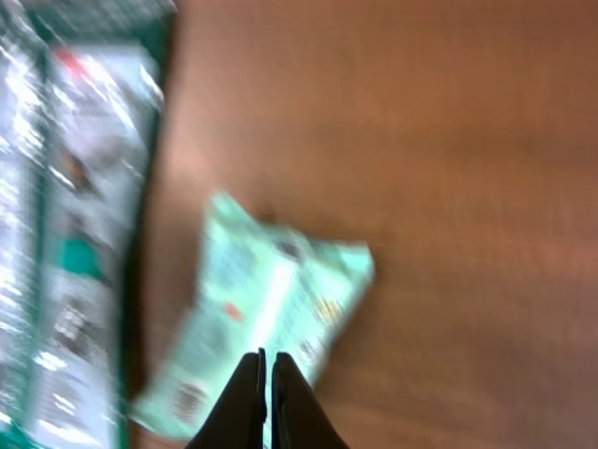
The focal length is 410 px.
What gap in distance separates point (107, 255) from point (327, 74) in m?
0.153

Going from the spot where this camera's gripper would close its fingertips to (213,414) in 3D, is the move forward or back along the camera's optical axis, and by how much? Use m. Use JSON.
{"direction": "back", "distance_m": 0.030}

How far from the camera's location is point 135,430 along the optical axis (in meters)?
0.234

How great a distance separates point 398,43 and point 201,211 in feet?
0.439

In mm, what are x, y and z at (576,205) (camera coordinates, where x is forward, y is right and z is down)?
(184, 120, -8)

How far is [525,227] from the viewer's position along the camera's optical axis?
0.189m

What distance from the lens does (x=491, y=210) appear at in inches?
7.55

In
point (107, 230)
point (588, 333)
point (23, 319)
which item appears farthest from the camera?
point (23, 319)

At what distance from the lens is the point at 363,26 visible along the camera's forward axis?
8.06 inches

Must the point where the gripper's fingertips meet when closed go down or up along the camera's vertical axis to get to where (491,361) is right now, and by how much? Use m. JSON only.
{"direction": "down", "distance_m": 0.028}

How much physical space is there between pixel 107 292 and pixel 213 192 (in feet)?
0.267

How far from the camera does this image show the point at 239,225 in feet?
0.628

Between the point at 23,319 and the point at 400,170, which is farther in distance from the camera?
the point at 23,319

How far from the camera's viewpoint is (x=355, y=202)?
205 mm

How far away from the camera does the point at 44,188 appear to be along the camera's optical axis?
235 mm

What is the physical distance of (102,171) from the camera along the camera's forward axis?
0.223 m

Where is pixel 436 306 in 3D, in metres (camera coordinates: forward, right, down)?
(0.197, 0.065, 0.039)

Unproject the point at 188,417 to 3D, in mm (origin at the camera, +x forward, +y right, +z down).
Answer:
(194, -54, 95)

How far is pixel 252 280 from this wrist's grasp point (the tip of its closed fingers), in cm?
8.9

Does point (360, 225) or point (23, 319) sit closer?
point (360, 225)

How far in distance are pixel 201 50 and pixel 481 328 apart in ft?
0.673

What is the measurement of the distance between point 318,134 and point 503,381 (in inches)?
5.72

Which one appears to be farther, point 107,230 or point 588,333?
point 107,230

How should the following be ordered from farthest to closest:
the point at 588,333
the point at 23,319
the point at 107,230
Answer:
the point at 23,319
the point at 107,230
the point at 588,333

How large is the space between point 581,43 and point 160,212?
0.221 metres

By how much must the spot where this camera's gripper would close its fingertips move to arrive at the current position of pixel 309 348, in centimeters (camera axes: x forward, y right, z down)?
(8.7, 1.2, 2.1)

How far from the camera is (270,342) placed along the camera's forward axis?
0.597 feet
